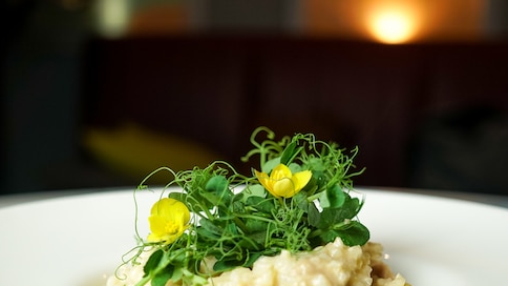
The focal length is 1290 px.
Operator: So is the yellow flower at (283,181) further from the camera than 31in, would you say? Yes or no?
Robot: No
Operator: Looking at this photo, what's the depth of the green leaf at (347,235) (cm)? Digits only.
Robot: 54.1
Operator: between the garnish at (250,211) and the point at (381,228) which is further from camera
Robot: point at (381,228)
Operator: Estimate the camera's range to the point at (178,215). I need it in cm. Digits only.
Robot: 53.7
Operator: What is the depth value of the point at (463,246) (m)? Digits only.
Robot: 0.609
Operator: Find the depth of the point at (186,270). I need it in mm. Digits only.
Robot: 515
